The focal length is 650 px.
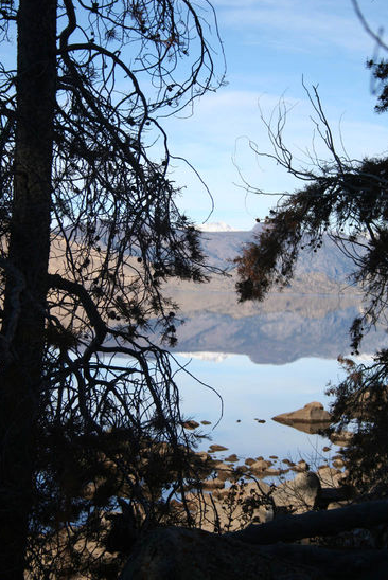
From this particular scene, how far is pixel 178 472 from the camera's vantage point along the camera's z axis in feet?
16.3

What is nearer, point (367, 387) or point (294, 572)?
point (294, 572)

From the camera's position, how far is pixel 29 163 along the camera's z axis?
18.0ft

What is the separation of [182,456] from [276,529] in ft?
4.58

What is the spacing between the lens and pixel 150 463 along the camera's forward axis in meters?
4.79

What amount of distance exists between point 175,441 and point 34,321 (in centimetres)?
140

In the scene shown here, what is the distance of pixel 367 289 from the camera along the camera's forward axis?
27.8ft

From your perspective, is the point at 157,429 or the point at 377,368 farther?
the point at 377,368

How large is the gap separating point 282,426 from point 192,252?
18.9 meters

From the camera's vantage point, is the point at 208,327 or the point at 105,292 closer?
the point at 105,292

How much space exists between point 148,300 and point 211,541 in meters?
2.99

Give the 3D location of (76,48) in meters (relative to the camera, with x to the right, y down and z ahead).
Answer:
(-1.02, -2.12, 5.69)

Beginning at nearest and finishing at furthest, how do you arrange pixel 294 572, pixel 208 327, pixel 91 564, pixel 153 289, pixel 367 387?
1. pixel 294 572
2. pixel 91 564
3. pixel 153 289
4. pixel 367 387
5. pixel 208 327

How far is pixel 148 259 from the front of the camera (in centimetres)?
550

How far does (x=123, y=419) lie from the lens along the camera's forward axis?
5084mm

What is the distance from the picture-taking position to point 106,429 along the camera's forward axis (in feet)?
16.7

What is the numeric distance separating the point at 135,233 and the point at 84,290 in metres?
0.69

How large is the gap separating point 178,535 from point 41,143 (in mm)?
3665

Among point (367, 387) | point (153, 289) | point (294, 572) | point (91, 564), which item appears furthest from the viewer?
point (367, 387)

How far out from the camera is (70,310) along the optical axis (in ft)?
15.6

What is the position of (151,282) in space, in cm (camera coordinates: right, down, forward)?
(-37, -7, 566)

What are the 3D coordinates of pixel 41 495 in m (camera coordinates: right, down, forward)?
(-0.94, 1.28, 4.05)

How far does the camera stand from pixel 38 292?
5.07m
